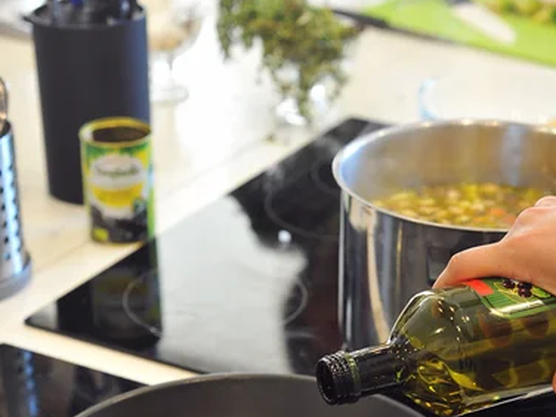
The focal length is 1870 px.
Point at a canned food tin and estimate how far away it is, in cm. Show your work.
Pixel: (117, 179)
Endpoints: (113, 117), (123, 241)
Size in the image = sqrt((123 - 113)^2 + (241 - 117)^2) = 124 px
Real size ≈ 11.0 cm
Depth = focal length * real size / size in the image = 1870 * 11.0 / 124 = 165.9 cm
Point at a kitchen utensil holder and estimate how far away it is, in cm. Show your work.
Pixel: (86, 86)
Endpoints: (55, 195), (104, 22)
Size in the image = sqrt((104 - 55)^2 + (195 - 22)^2) = 180 px
Real size ≈ 16.3 cm
Depth = focal length * real size / size in the image = 1870 * 16.3 / 180 = 169.3 cm
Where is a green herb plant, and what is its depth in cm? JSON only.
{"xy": [286, 39], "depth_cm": 186.6}
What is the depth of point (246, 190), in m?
1.784
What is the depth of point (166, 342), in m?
1.528
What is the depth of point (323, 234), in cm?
172.0
